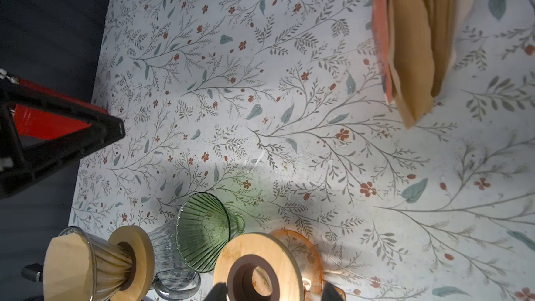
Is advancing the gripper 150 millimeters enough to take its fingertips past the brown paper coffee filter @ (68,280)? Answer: Yes
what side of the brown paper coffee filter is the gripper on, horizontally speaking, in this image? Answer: Right
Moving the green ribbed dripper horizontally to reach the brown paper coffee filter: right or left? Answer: Left
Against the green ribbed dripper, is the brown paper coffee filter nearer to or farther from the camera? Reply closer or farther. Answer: Closer
